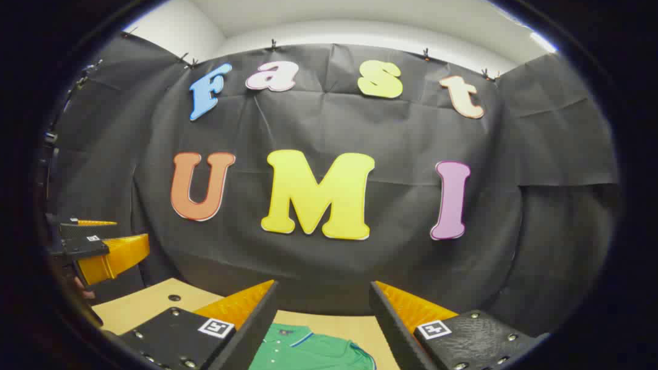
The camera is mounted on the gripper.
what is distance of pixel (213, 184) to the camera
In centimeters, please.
61.9

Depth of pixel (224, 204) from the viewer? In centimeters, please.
60.7

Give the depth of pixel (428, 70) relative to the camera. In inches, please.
28.6

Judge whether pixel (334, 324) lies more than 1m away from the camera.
No.

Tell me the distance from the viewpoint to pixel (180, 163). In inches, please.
24.8

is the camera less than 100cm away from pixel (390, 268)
Yes.

